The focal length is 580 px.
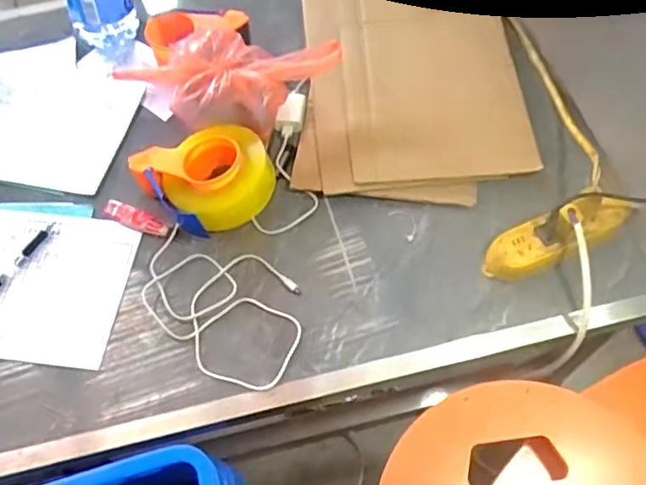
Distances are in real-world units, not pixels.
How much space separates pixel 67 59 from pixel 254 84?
1.184 feet

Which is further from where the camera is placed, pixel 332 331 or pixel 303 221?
pixel 303 221

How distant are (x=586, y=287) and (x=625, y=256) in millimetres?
104

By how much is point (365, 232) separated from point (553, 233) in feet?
0.745

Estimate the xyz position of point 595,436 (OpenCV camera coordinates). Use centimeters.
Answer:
(25.0, 17.7, 53.4)

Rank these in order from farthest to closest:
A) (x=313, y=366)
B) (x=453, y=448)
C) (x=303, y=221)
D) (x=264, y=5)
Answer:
(x=264, y=5) → (x=303, y=221) → (x=313, y=366) → (x=453, y=448)

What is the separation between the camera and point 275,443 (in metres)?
0.996

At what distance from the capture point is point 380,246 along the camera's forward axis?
2.442 feet

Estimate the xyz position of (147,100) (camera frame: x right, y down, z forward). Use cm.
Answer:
(-26.6, -21.6, 88.7)

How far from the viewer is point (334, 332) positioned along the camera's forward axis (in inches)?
27.49

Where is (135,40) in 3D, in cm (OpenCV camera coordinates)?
(-30.9, -33.2, 95.9)

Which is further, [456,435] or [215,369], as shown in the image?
[215,369]

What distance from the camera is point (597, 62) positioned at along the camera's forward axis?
1132 mm

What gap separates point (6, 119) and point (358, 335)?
2.087 feet

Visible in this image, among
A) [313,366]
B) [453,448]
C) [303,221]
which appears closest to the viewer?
[453,448]

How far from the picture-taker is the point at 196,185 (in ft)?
2.422

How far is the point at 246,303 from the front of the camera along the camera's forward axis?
72.2 centimetres

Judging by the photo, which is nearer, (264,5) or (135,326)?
(135,326)

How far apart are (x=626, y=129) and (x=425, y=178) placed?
629 mm

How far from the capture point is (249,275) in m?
0.735

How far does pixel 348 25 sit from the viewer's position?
0.900 m

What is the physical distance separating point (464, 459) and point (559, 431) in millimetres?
94

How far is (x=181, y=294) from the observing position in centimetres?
73.6
